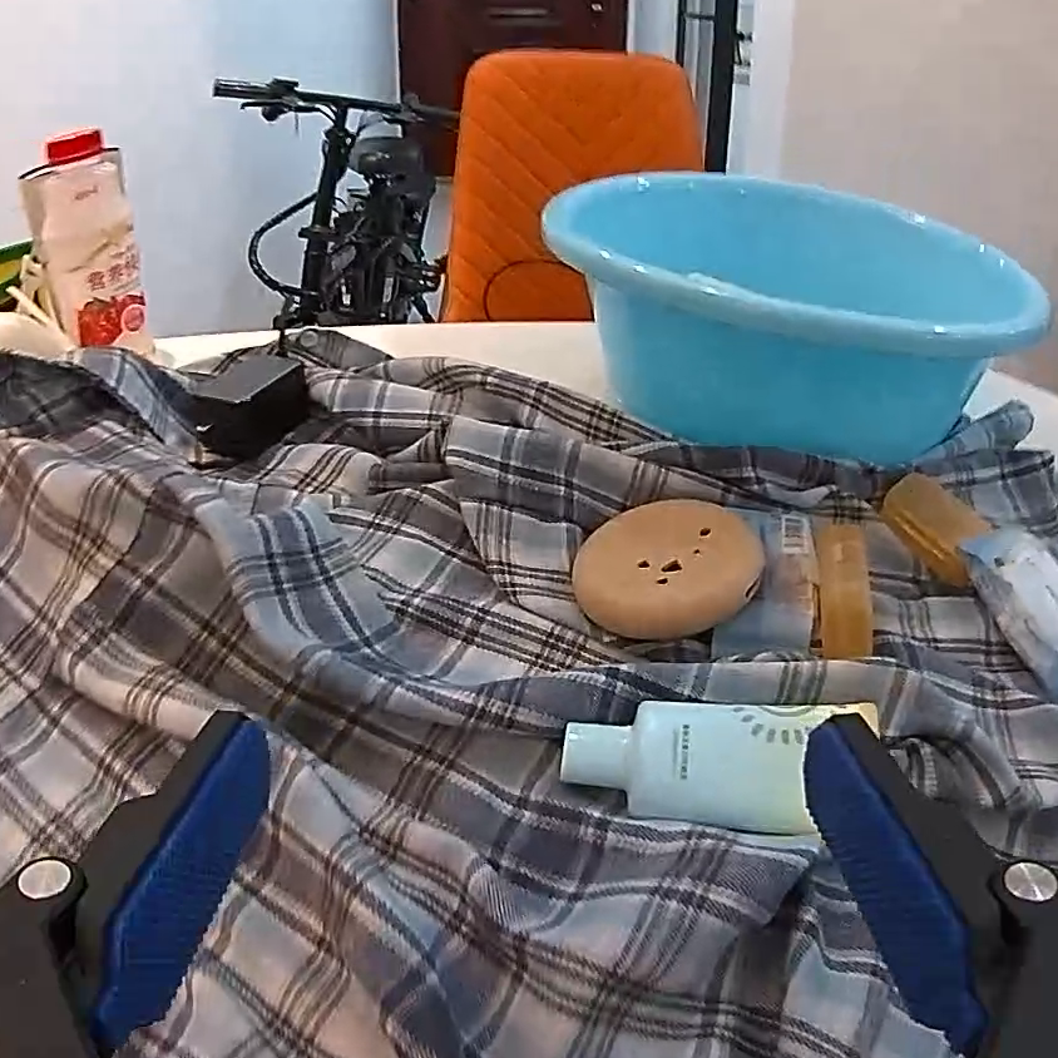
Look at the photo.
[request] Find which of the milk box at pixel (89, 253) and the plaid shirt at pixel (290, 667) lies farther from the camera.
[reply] milk box
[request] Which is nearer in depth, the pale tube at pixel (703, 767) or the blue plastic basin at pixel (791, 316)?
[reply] pale tube
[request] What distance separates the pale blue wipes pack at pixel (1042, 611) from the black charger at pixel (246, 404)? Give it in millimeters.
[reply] 414
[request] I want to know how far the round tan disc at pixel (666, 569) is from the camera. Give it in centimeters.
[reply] 31.1
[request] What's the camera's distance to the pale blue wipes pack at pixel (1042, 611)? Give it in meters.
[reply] 0.286
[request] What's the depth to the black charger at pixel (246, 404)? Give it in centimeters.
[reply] 40.2
